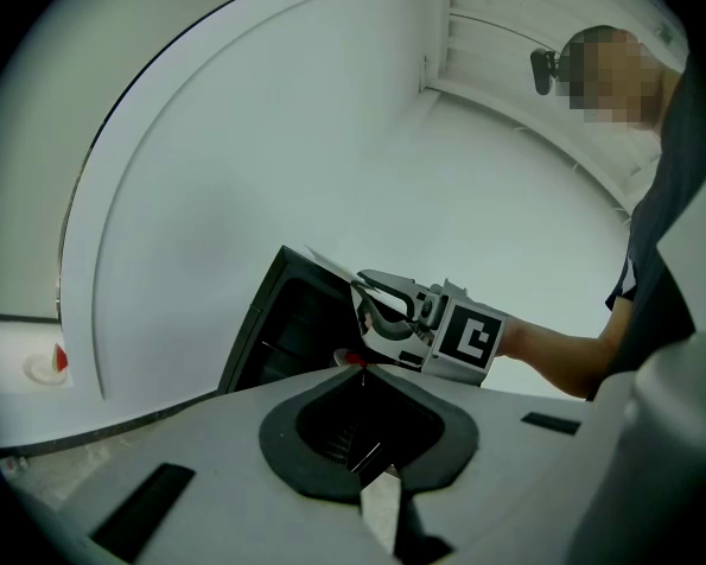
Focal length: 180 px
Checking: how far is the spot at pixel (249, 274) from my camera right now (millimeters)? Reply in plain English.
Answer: Measured from the camera, the spot at pixel (249, 274) is 691mm away.
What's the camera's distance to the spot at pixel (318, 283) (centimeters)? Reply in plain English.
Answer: Measured from the camera, the spot at pixel (318, 283) is 28.6cm away.
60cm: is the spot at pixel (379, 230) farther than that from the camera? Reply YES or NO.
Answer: YES
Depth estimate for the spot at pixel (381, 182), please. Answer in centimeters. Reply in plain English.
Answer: The range from the camera to the spot at pixel (381, 182) is 103.1cm.
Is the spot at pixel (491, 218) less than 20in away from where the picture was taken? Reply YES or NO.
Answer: NO
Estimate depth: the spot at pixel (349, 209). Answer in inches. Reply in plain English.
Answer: Looking through the camera, the spot at pixel (349, 209) is about 41.3in away.
